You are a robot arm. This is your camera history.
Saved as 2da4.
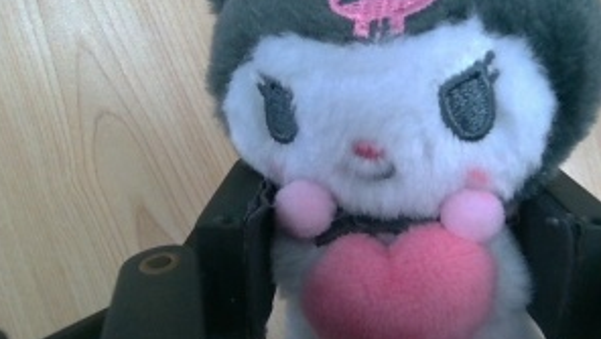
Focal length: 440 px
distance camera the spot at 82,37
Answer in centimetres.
18.8cm or so.
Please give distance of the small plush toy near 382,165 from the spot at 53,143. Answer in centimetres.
About 16.9cm, straight-line.
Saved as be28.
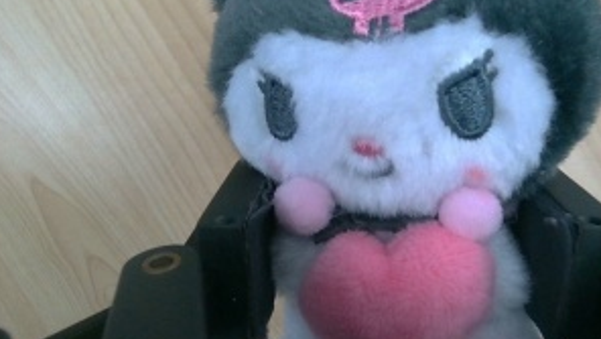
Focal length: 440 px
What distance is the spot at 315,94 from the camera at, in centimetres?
That's 7.2cm.
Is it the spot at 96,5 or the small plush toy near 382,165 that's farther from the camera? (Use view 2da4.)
The more distant is the spot at 96,5.
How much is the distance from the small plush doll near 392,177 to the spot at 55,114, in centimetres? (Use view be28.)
~26.2cm
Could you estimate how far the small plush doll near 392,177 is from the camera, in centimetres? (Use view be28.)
Estimated at 7.3cm.
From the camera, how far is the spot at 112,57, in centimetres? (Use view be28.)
Around 27.3cm.
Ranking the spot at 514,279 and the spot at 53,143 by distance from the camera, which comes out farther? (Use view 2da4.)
Looks like the spot at 53,143.
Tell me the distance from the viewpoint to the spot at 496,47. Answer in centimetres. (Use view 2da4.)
That's 6.4cm.
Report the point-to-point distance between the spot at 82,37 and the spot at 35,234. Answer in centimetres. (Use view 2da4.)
About 8.5cm.
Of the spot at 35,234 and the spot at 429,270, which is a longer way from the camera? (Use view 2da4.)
The spot at 35,234, it's more distant.
